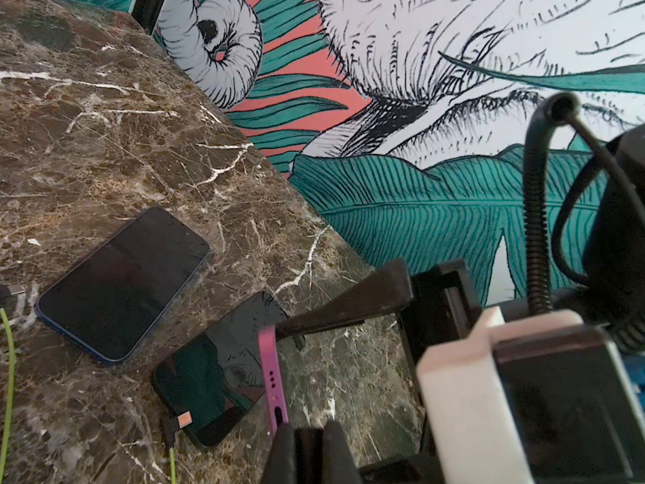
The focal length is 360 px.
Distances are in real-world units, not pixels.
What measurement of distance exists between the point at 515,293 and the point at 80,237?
0.579 m

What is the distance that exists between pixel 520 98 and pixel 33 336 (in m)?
0.572

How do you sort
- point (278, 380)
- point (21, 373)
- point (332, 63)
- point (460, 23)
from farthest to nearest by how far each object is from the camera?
point (332, 63) > point (460, 23) > point (21, 373) > point (278, 380)

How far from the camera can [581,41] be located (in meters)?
0.441

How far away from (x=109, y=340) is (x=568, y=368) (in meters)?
0.273

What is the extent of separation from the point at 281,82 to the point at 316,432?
601 mm

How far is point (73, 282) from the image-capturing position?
0.260 m

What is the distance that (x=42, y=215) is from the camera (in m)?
0.285

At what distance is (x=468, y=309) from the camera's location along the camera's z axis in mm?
171

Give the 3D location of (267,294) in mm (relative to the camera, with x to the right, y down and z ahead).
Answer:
(-60, 52, 382)

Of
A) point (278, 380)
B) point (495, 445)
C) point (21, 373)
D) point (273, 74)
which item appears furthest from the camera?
point (273, 74)

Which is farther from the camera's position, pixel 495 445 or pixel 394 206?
pixel 394 206

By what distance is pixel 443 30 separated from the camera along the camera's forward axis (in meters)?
0.492

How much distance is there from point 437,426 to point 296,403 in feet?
0.852

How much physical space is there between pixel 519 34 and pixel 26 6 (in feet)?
2.033

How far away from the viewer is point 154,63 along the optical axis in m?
0.539

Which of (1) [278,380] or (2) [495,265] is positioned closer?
(1) [278,380]

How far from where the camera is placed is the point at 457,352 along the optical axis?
0.327 feet

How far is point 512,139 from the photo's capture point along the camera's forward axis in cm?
50.4

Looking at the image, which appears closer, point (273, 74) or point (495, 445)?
point (495, 445)

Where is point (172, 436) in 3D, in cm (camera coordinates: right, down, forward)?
(-10.4, 12.4, 24.3)

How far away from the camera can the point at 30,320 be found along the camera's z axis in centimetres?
23.6

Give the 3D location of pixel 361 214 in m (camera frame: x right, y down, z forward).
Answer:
(0.066, -0.046, 0.625)
